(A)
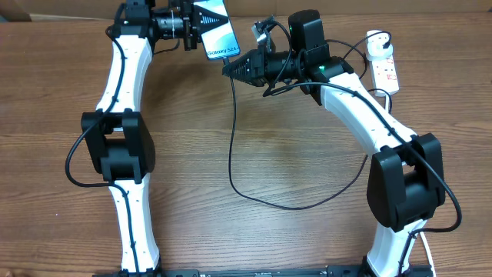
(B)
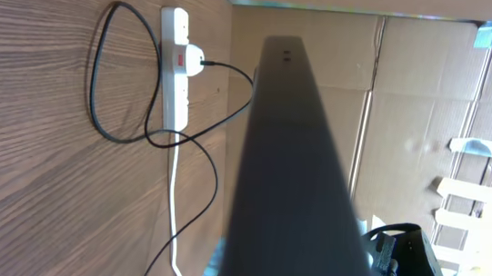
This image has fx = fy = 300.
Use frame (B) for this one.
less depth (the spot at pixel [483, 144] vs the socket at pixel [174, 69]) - the socket at pixel [174, 69]
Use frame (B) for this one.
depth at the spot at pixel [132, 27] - 413 mm
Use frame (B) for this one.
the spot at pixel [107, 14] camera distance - 360 mm
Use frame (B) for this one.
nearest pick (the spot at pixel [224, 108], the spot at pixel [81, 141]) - the spot at pixel [81, 141]
